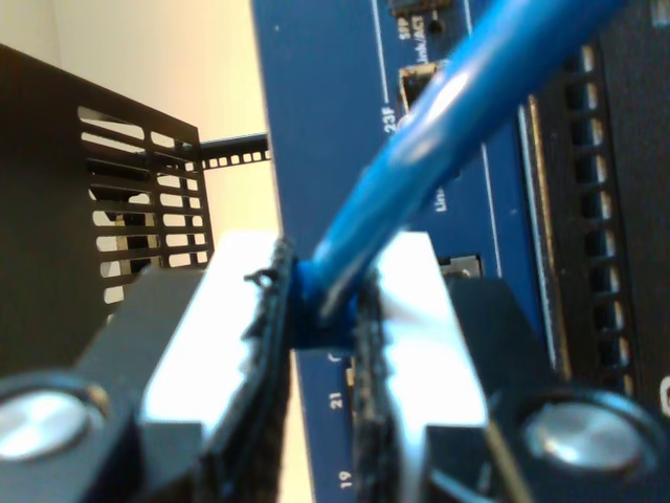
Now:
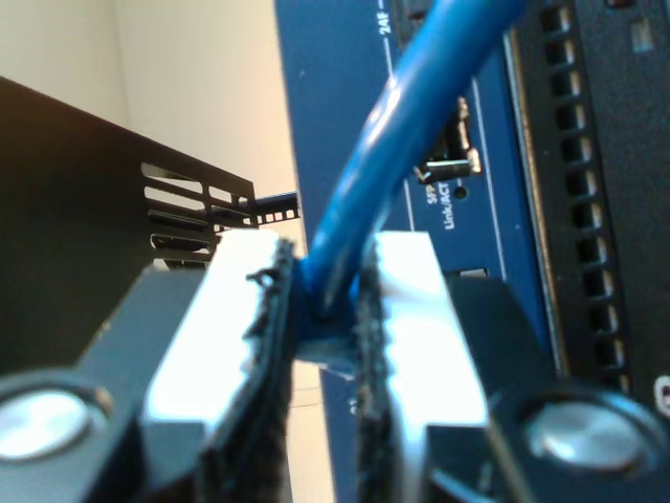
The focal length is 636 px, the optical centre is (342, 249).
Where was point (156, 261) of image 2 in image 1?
[97, 214]
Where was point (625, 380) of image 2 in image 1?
[628, 381]
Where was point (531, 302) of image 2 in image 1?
[526, 292]
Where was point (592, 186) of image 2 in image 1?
[601, 173]
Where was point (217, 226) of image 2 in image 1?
[159, 175]
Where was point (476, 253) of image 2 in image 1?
[469, 238]
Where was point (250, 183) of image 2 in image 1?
[195, 129]
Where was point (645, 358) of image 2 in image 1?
[649, 359]
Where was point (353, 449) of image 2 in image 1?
[333, 445]
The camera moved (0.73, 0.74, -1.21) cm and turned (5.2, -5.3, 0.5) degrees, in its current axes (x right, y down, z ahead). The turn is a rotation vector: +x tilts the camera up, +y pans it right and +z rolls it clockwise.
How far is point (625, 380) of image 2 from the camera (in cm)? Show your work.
Same point in image 1: (628, 381)
Lens distortion: small
Corrected for the turn = (628, 381) rotated by (-5.2, 5.3, -0.5) degrees = (712, 448)
Parallax in x = 712 - 625 = 87 px
Pixels from centre = 712 - 342 = 370 px
Depth = (focal length * move right - pixels from centre * move ahead) / parallax = (636 * 0.73 - 370 * (-1.21)) / 87 = (464.28 - (-447.7)) / 87 = 911.98 / 87 = 10.5 cm
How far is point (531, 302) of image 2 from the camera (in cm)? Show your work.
Same point in image 1: (526, 292)
Lens distortion: small
Corrected for the turn = (526, 292) rotated by (-5.2, 5.3, -0.5) degrees = (595, 351)
Parallax in x = 595 - 531 = 64 px
Pixels from centre = 595 - 342 = 253 px
Depth = (focal length * move right - pixels from centre * move ahead) / parallax = (636 * 0.73 - 253 * (-1.21)) / 64 = (464.28 - (-306.13)) / 64 = 770.41 / 64 = 12.0 cm
